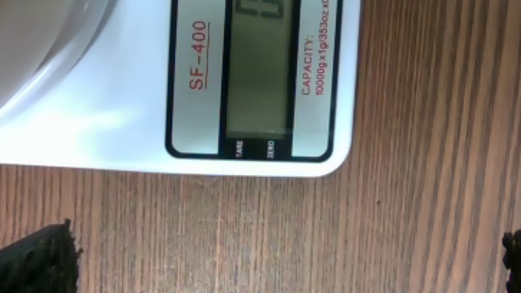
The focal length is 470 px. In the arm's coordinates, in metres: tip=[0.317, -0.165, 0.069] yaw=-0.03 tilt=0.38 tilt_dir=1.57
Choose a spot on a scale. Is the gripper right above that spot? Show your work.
Scale: at (205, 89)
Spot straight below the gripper: (303, 175)
Error right in the picture: about -0.032 m
Error up in the picture: about 0.029 m
Picture right, in the arm's axes = (cos(yaw), sin(yaw)) = (cos(-0.03), sin(-0.03)) = (1.000, -0.030)
Picture up, in the arm's axes = (-sin(yaw), cos(yaw)) = (0.030, 1.000)
Move = error right * picture right + error up * picture up = -0.032 * (1.000, -0.030) + 0.029 * (0.030, 1.000) = (-0.031, 0.030) m
New position = tip + move = (0.317, -0.165) + (-0.031, 0.030) = (0.286, -0.135) m
Distance to move = sqrt((-0.031)^2 + 0.030^2) = 0.043 m
Lined up (within 0.02 m)? 0.043 >= 0.02, so no
